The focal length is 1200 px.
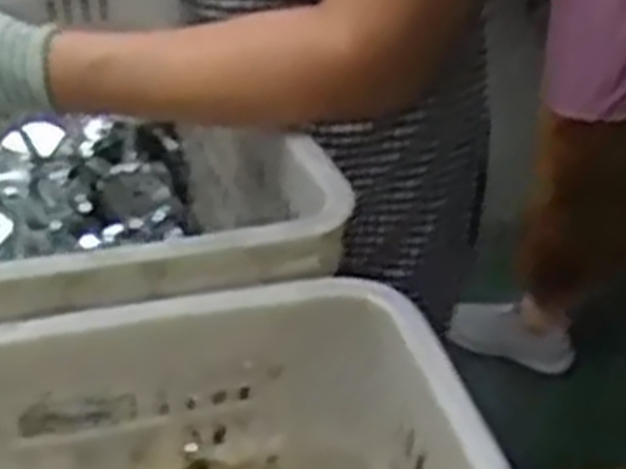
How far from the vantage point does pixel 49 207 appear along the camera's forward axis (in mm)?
1051

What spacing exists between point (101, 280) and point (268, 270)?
9.8 centimetres

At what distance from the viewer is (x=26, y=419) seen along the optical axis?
71.3 centimetres

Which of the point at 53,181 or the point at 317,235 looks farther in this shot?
the point at 53,181

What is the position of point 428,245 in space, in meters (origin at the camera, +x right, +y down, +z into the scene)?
(0.089, 0.009, 0.929)

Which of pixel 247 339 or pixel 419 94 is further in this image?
pixel 419 94

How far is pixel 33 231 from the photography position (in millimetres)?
1027

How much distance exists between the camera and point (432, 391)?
0.57 m

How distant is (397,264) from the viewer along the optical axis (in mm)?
940

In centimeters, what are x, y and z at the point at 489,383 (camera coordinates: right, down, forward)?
(25.5, 21.5, 173.9)

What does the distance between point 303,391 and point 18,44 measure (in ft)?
0.92

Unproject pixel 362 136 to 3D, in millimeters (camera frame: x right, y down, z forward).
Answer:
(36, -71, 868)

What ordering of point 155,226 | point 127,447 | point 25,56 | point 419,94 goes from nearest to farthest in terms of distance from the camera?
point 127,447 < point 25,56 < point 419,94 < point 155,226

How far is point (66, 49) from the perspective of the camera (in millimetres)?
738

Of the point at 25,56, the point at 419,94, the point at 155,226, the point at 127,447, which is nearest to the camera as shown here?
the point at 127,447

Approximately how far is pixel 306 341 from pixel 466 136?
0.965ft

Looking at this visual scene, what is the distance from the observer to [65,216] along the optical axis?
1.05 m

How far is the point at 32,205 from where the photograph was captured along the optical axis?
1032mm

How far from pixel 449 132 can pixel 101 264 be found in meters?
0.33

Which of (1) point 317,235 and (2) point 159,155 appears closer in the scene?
(1) point 317,235

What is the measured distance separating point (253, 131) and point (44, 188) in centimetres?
34.1

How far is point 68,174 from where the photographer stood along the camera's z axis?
1.04 metres

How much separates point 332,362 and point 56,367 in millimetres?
149
